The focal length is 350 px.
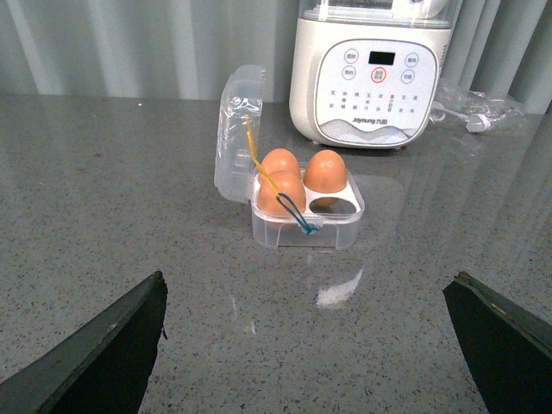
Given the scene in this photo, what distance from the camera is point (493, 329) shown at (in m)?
0.082

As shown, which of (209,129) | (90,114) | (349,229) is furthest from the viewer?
(90,114)

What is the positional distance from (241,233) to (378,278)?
12.9 cm

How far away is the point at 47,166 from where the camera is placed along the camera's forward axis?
0.426 meters

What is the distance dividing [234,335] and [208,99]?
596 mm

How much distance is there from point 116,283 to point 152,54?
0.558m

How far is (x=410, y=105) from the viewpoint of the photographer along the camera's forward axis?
443mm

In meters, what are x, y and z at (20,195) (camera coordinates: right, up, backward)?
(-0.275, 0.018, -0.368)

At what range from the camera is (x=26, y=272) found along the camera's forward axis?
270 millimetres

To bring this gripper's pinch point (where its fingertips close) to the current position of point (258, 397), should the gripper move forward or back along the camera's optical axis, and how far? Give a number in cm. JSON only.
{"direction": "forward", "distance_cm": 9.4}

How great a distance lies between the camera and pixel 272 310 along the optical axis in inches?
9.78

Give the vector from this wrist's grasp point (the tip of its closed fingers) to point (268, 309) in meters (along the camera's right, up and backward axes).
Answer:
(-0.014, -0.049, -0.148)

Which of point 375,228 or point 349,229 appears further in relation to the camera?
point 375,228

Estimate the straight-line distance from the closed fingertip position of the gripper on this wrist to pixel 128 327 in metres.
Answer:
0.049

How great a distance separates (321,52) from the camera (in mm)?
425

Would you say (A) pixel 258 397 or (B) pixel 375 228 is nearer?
(A) pixel 258 397

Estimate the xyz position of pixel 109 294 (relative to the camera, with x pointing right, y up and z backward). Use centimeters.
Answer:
(-12.3, -6.1, -25.4)

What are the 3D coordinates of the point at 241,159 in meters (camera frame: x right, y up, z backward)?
(-0.027, 0.041, -0.268)

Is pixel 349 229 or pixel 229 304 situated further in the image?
pixel 349 229

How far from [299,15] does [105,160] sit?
1.058 ft

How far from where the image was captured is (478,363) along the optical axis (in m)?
0.088

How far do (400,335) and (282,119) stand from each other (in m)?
0.478

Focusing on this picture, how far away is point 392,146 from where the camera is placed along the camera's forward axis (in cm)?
47.3

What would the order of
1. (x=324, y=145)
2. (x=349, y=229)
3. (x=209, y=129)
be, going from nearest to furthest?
(x=349, y=229) → (x=324, y=145) → (x=209, y=129)

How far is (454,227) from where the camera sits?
1.155ft

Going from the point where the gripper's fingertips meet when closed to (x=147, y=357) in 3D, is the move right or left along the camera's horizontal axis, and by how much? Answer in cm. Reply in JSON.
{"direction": "left", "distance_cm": 4.2}

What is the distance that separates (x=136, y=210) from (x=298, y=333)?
0.213 metres
